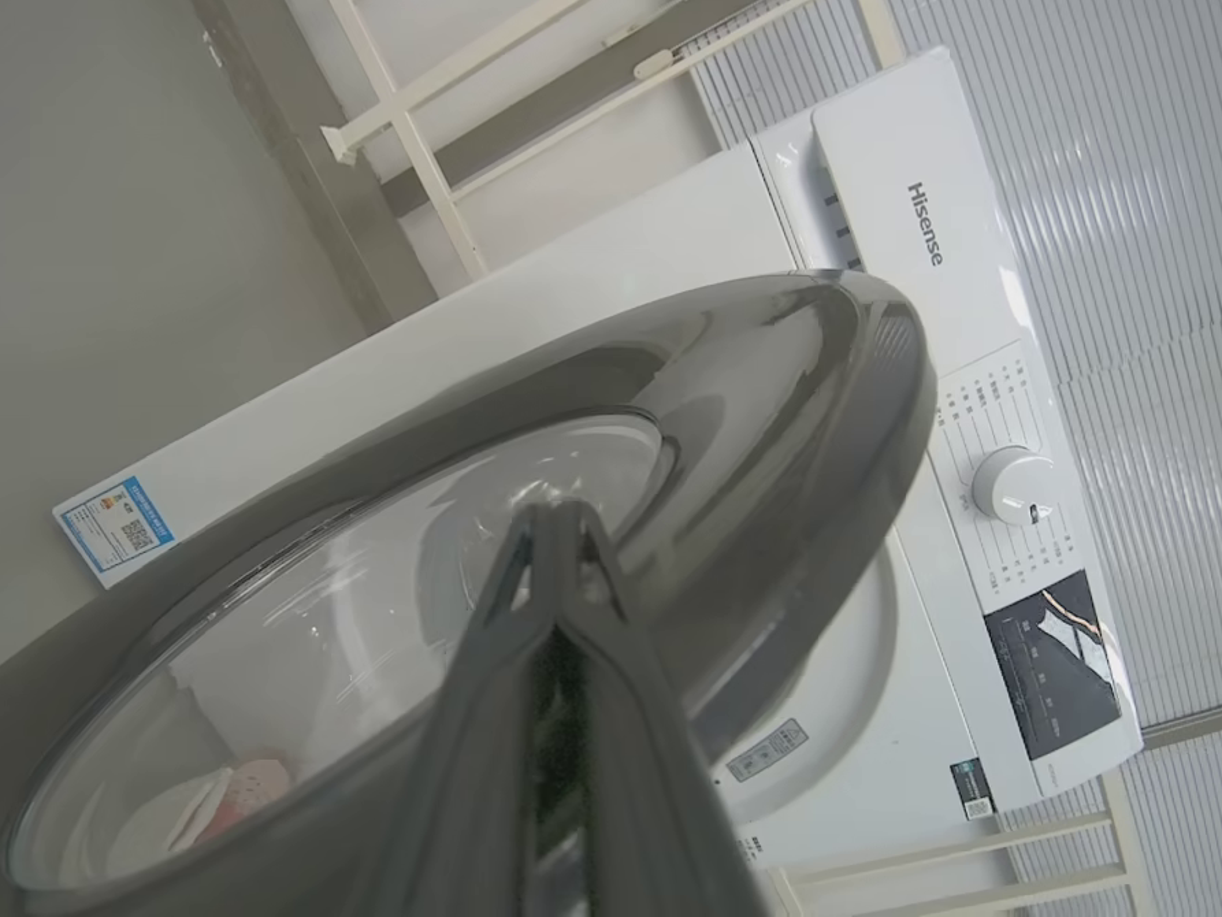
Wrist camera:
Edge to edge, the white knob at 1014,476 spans 5 cm.
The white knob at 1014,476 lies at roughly 45 cm from the camera.
